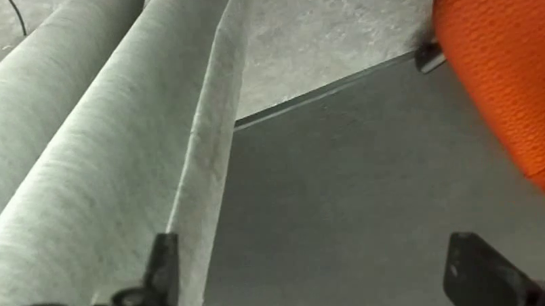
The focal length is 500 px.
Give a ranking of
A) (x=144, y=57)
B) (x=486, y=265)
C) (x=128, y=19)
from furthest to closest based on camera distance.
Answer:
(x=128, y=19)
(x=144, y=57)
(x=486, y=265)

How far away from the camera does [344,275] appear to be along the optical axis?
77.33 inches

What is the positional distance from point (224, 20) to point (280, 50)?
2.939ft

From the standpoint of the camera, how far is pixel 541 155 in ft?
3.327

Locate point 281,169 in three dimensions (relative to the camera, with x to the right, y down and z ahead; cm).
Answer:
(2.8, 5.8, 172.3)

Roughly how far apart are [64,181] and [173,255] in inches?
8.62

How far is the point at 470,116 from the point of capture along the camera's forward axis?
63.52 inches

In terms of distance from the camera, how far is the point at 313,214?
71.66 inches

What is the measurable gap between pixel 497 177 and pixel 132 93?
153.1cm

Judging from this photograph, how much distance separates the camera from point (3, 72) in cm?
54.2

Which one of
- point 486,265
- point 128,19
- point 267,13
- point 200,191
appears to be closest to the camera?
point 486,265

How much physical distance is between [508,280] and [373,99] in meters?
1.491

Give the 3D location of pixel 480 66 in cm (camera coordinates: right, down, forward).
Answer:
(36.0, -14.9, 93.4)

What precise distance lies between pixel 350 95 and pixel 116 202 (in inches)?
51.02

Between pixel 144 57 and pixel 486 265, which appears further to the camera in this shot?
pixel 144 57

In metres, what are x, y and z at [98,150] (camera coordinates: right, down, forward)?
(-0.133, -0.002, 0.368)

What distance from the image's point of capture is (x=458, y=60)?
943 mm

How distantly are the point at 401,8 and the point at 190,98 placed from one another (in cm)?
104.5

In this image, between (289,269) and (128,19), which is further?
(289,269)

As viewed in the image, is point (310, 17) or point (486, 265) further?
point (310, 17)

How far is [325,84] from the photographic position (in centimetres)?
158.5

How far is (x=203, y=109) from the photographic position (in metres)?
0.437

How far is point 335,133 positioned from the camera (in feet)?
5.418
